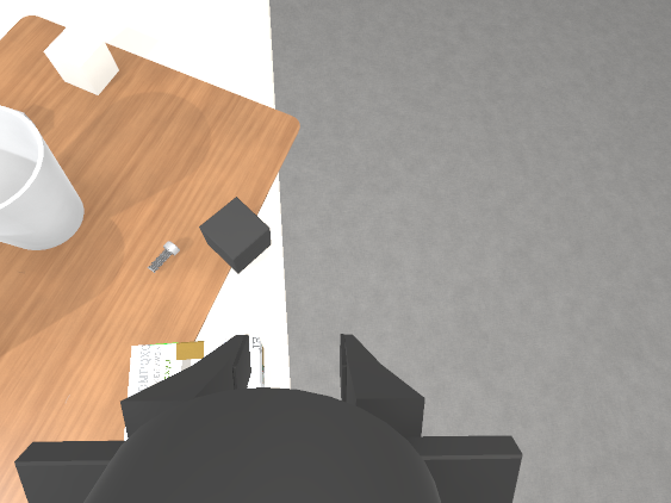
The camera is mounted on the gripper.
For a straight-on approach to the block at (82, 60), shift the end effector 206 millimeters to the left and 131 millimeters up.
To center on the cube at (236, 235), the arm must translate left.
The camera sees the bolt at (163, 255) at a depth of 318 millimeters.
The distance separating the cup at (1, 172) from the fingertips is 322 millimeters.
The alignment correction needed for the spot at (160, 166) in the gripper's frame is 144 millimeters to the left and 39 millimeters up.
